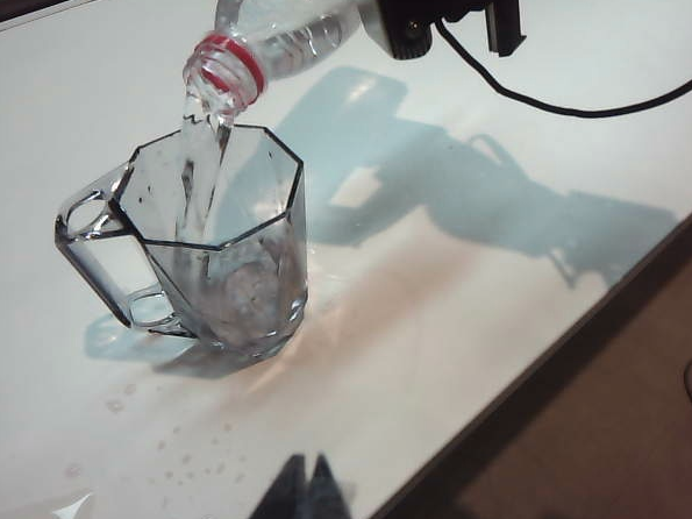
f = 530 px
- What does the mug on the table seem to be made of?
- Clear glass or plastic
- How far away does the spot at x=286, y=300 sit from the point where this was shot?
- Roughly 27 cm
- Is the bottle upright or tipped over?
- Tipped over
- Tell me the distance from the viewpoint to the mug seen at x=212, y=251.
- Roughly 22 cm
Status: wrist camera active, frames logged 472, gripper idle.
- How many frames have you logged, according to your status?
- I have logged 472 frames.
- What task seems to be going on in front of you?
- Water is being poured from a bottle into a mug.
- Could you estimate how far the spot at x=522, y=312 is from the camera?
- Roughly 31 cm
